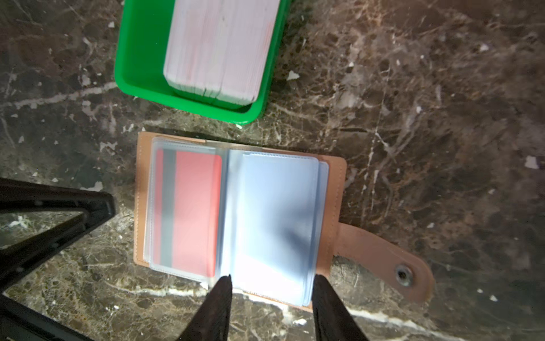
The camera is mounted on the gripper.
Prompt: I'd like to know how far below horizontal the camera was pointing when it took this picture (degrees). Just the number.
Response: 79

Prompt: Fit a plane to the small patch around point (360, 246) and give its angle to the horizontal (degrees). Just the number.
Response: 43

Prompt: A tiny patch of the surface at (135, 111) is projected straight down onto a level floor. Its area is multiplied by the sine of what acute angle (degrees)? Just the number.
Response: 90

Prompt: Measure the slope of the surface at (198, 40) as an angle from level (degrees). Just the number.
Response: 2

